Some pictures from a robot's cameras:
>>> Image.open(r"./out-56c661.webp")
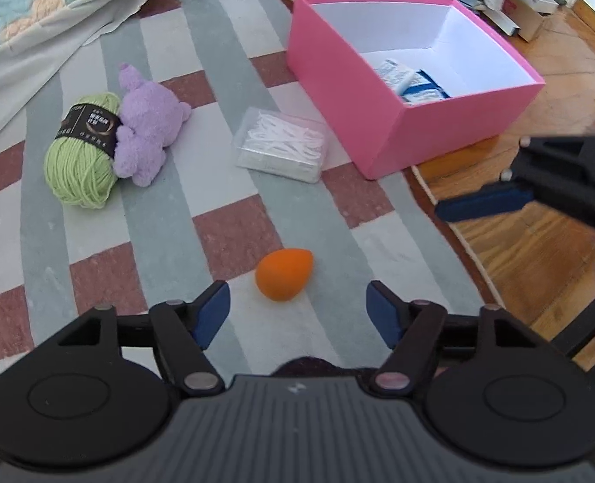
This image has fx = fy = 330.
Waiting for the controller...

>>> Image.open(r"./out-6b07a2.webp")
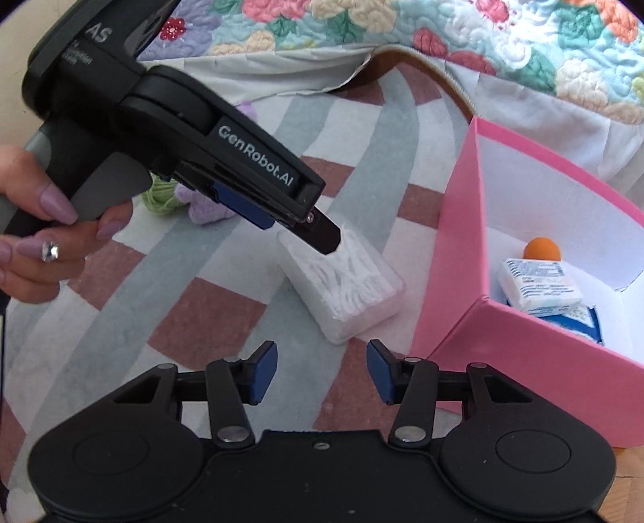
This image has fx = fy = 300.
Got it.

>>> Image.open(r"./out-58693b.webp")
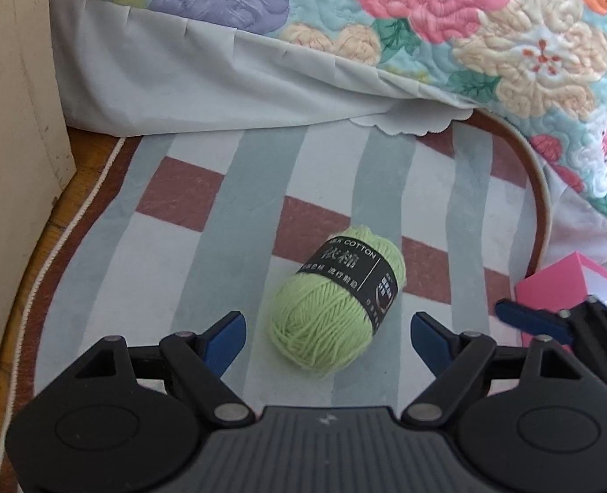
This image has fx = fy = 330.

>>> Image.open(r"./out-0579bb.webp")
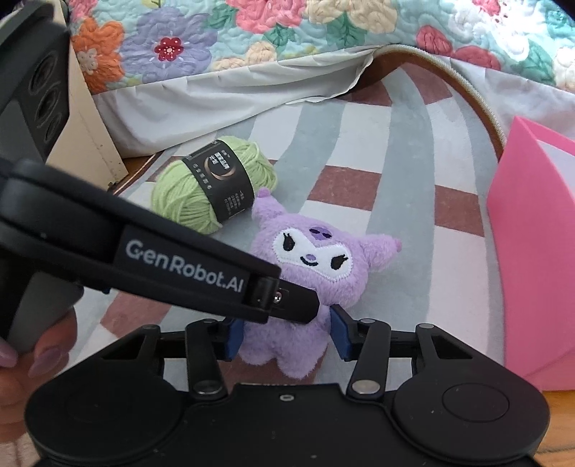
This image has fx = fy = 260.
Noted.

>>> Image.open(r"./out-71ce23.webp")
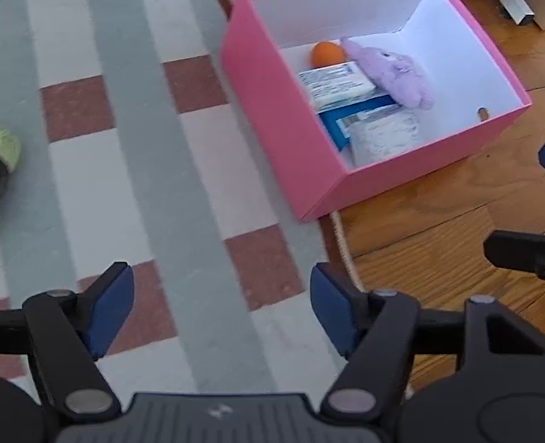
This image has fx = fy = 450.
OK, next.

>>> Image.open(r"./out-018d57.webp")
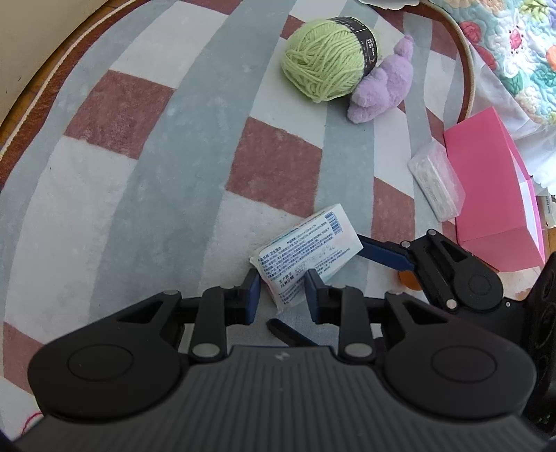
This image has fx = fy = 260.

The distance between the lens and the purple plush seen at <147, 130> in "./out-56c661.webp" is 26.5 cm.
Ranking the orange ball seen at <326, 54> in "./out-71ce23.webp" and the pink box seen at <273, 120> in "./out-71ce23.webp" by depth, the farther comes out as the orange ball.
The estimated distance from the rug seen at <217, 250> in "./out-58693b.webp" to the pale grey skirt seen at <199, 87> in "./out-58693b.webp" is 15.6 cm.
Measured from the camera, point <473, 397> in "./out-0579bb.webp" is 4.3 cm away.
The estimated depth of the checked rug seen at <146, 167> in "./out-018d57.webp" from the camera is 15.3 cm.
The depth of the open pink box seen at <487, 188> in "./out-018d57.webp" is 26.7 cm.
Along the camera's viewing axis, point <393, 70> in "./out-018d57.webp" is 21.3 cm out.
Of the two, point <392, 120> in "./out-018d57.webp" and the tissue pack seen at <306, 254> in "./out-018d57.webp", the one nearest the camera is the tissue pack seen at <306, 254> in "./out-018d57.webp".
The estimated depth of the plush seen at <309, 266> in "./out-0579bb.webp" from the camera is 13.1 cm.
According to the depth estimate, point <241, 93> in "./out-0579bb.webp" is 37.9 cm from the camera.
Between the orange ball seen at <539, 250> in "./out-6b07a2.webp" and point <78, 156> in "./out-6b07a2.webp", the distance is 32.2 cm.
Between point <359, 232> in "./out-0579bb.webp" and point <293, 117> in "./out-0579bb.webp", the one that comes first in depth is point <359, 232> in "./out-0579bb.webp".
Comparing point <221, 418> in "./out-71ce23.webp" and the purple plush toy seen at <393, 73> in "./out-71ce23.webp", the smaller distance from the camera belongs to point <221, 418> in "./out-71ce23.webp".
